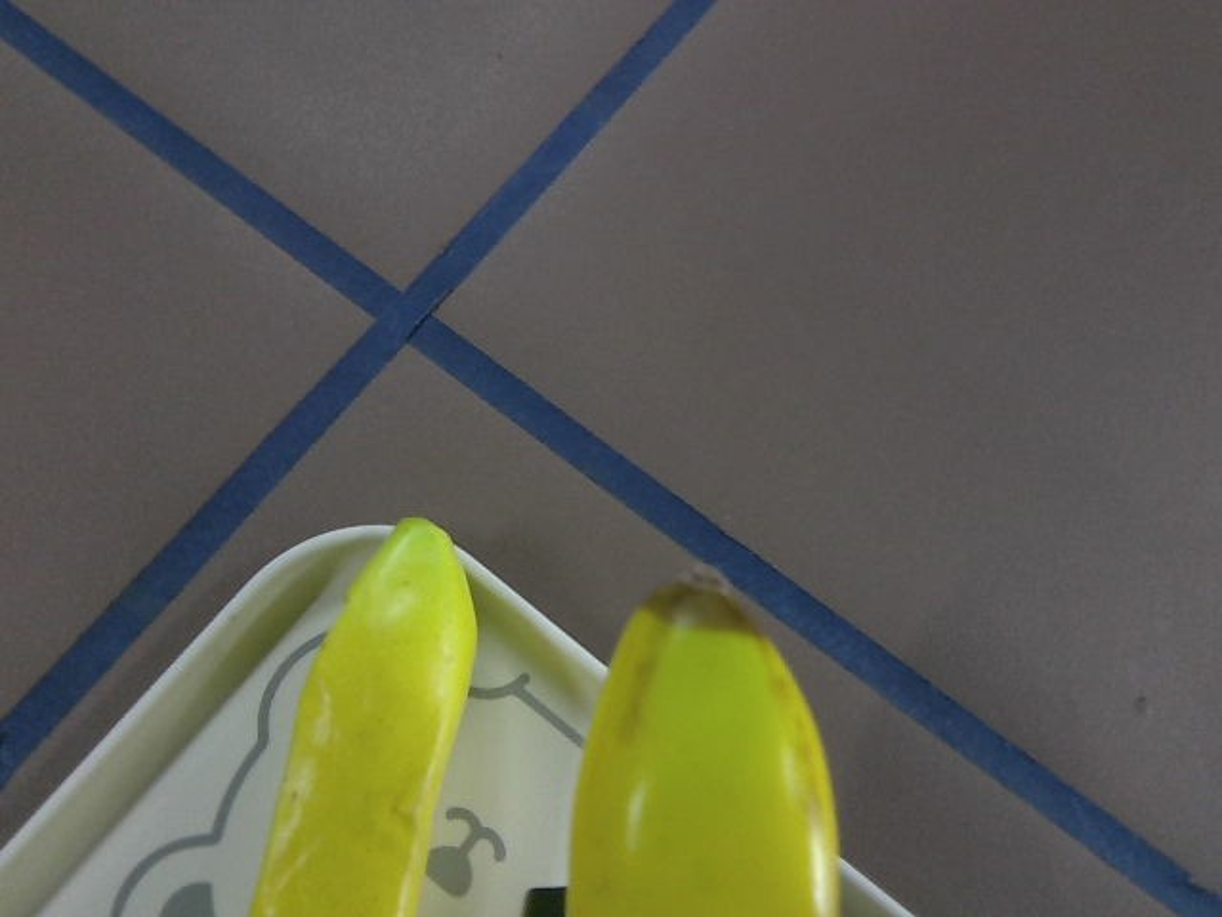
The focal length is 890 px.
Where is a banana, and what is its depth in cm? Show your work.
Position in the image: (379, 707)
Opposite edges: (298, 708), (452, 745)
Size in the image = sqrt((452 - 298)^2 + (745 - 708)^2) = 158 px
True size ≈ 3.0 cm
Depth = focal length * true size / size in the image = 890 * 3.0 / 158 = 16.9 cm
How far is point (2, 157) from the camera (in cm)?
23.1
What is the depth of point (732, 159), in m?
0.250
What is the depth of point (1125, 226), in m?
0.256
